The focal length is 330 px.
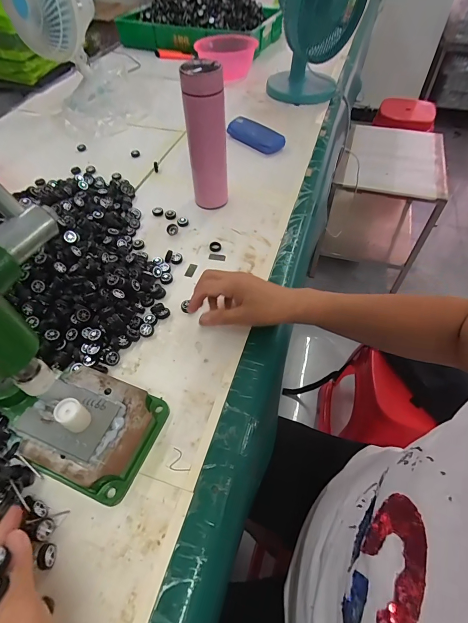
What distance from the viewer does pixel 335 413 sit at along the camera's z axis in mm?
1309

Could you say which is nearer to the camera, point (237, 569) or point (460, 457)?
point (460, 457)

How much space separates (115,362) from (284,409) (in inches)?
36.82

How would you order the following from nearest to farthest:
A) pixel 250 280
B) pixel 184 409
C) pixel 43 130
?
pixel 184 409 → pixel 250 280 → pixel 43 130

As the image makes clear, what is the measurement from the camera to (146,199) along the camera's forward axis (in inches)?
25.42

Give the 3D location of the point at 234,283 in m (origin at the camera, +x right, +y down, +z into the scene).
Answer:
(0.000, -0.036, 0.424)

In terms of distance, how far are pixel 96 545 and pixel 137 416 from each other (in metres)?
0.122

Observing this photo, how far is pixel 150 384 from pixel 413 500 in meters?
0.297

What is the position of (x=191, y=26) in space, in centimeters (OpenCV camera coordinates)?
(-14.7, -97.8, 114.8)

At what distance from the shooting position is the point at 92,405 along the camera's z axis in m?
0.360

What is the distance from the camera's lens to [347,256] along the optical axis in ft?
4.778

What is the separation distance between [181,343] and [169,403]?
8.6 centimetres

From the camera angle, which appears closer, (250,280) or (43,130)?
(250,280)

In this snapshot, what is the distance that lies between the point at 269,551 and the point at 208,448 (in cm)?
58.5

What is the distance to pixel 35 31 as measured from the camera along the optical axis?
783 mm

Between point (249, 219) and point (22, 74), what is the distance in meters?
1.916

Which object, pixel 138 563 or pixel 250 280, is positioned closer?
pixel 138 563

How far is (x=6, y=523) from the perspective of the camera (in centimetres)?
28.4

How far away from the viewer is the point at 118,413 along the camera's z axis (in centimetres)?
35.8

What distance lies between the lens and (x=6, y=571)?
0.810 feet

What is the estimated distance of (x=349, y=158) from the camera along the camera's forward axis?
3.854 feet

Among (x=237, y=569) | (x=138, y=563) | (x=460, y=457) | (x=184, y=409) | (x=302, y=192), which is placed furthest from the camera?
(x=237, y=569)

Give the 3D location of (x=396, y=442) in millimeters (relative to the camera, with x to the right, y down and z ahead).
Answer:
(375, 304, 765)
